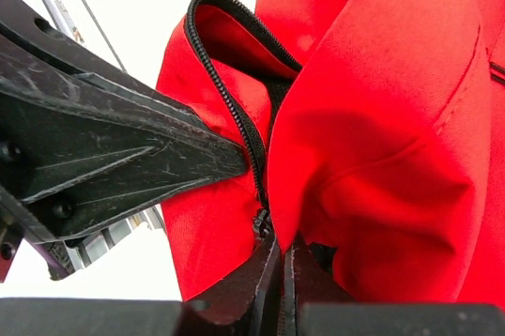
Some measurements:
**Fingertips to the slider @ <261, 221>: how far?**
Around 1.2 cm

